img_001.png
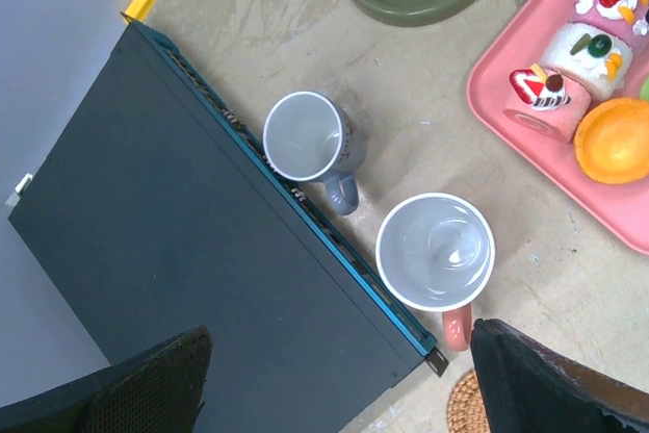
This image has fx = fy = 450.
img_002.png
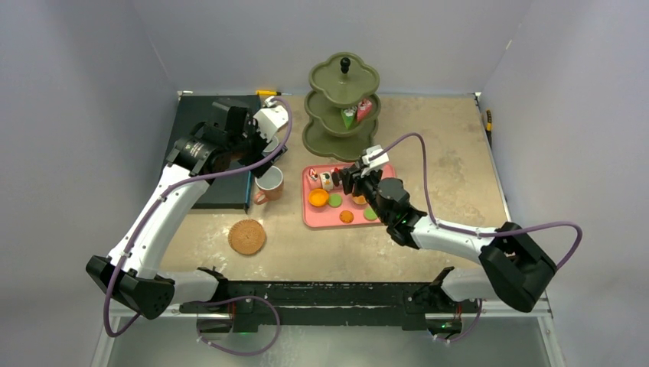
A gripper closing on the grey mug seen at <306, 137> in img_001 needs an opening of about 8 cm.
